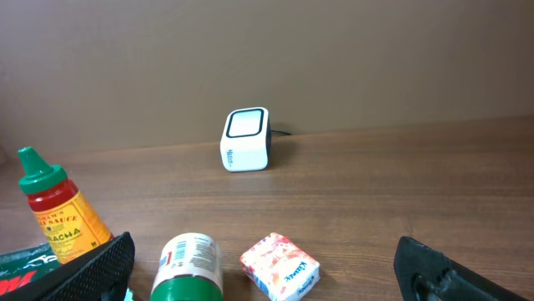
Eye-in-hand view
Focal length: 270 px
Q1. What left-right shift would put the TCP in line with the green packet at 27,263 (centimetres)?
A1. left 32.3

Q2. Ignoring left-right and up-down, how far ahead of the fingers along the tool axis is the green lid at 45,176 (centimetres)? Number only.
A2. 16.8

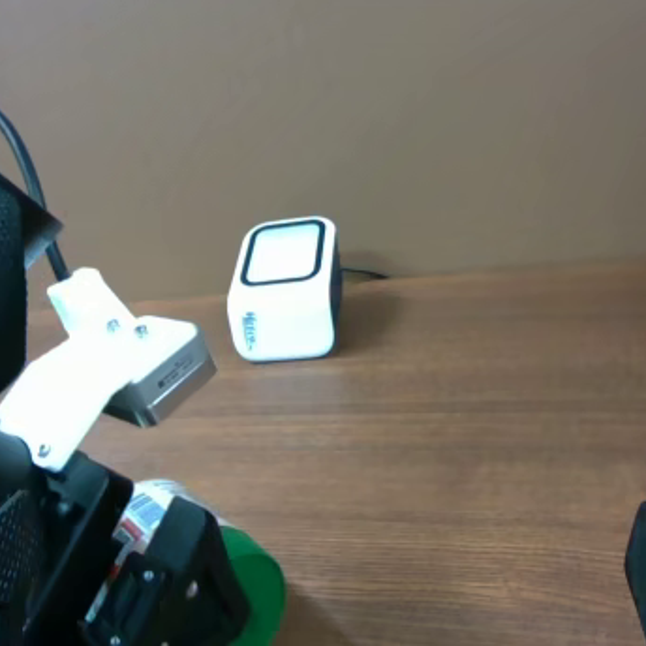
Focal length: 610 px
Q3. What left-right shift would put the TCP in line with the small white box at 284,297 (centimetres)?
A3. left 4.4

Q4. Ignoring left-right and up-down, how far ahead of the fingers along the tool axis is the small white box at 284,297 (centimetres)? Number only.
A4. 38.5

